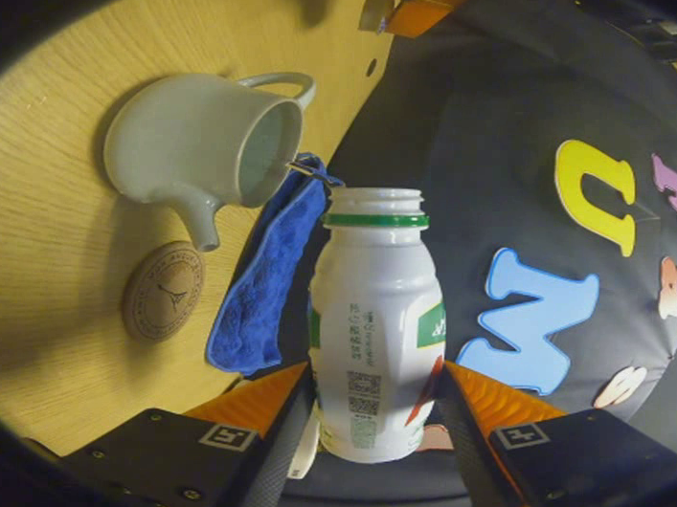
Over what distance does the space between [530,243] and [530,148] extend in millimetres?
239

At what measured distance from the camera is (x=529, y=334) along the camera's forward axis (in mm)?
497

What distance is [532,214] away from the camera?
0.484 metres

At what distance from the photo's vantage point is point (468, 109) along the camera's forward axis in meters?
0.491

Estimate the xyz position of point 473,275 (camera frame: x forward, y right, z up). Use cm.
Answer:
(51.1, 25.7, -4.4)

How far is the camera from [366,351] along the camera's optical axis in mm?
105

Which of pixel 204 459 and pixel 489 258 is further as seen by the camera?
pixel 489 258

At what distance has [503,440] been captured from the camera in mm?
58

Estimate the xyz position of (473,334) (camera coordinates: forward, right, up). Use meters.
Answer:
(0.517, 0.271, -0.182)

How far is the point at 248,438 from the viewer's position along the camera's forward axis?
67 mm

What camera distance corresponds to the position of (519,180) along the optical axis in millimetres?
483

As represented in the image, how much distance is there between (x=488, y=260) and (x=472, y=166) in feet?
0.694

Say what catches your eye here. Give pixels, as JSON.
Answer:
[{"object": "white water bottle", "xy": [374, 327]}, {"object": "round brown coaster", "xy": [164, 291]}, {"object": "teapot", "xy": [191, 148]}]

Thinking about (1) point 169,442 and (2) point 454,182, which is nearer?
(1) point 169,442

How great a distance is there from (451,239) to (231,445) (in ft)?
1.723

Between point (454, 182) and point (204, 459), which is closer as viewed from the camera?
point (204, 459)

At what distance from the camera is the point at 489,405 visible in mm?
87

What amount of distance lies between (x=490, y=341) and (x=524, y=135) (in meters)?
0.514
